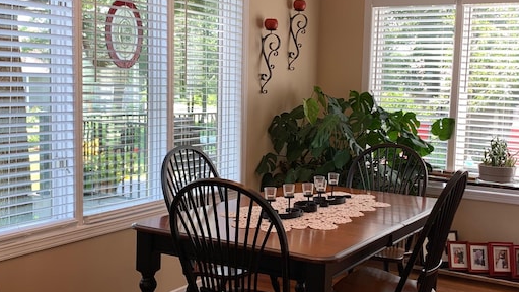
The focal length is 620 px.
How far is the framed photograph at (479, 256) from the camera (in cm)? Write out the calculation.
Edges: (478, 243), (478, 273)
Physical size ≈ 21.7 cm
Size in pixels = 273 - 243 = 30 px
Distance = focal length · physical size / size in pixels = 620 · 21.7 / 30 = 448.5 cm
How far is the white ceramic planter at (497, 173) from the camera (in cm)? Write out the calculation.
Edges: (478, 172), (514, 175)
Physical size ≈ 25.8 cm
Size in pixels = √((514 - 478)² + (175 - 172)²) = 36 px
Distance = focal length · physical size / size in pixels = 620 · 25.8 / 36 = 444.3 cm
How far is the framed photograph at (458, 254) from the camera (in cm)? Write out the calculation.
Edges: (457, 242), (457, 270)
Physical size ≈ 21.1 cm
Size in pixels = 270 - 242 = 28 px
Distance = focal length · physical size / size in pixels = 620 · 21.1 / 28 = 467.2 cm
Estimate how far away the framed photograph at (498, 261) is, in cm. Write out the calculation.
Edges: (500, 242), (500, 276)
Physical size ≈ 24.3 cm
Size in pixels = 276 - 242 = 34 px
Distance = focal length · physical size / size in pixels = 620 · 24.3 / 34 = 443.1 cm
